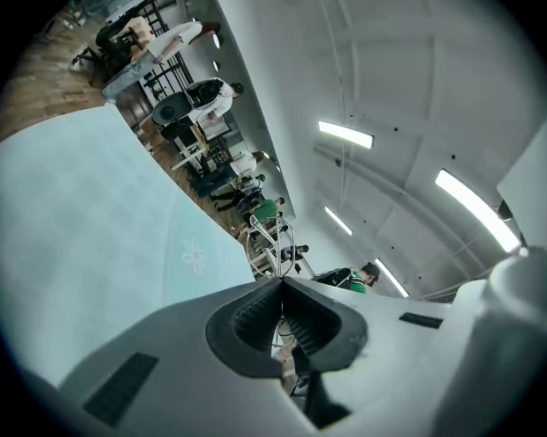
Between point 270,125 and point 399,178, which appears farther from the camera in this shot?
point 270,125

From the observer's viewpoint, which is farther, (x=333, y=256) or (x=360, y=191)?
(x=333, y=256)

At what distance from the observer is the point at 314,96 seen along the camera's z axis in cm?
258.4

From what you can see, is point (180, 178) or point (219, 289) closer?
point (219, 289)

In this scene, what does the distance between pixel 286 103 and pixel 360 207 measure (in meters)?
3.416

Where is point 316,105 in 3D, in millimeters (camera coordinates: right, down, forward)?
(1130, -3012, 2779)

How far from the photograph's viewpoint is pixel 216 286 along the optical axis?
46.1 centimetres

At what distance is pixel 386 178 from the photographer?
2.254 meters

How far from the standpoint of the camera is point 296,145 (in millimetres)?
3460

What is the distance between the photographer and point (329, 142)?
3.154 meters

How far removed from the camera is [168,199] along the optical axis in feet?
1.459

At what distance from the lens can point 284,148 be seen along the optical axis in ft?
11.215

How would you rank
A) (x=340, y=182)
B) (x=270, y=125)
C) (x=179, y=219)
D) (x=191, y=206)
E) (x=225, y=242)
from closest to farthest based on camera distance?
1. (x=179, y=219)
2. (x=191, y=206)
3. (x=225, y=242)
4. (x=270, y=125)
5. (x=340, y=182)

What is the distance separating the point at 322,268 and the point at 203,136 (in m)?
4.476

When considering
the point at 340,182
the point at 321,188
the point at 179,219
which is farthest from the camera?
the point at 321,188

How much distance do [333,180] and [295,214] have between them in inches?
74.84

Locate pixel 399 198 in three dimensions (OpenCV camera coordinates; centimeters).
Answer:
(259.4, -40.1, 208.6)

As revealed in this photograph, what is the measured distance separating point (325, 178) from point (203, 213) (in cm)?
426.6

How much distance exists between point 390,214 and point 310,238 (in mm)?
2635

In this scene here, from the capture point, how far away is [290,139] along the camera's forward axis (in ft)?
10.776

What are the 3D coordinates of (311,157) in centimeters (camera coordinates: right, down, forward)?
(119.1, -192.6, 387.3)

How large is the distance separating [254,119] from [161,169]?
620.2cm

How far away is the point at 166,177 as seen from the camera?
487mm
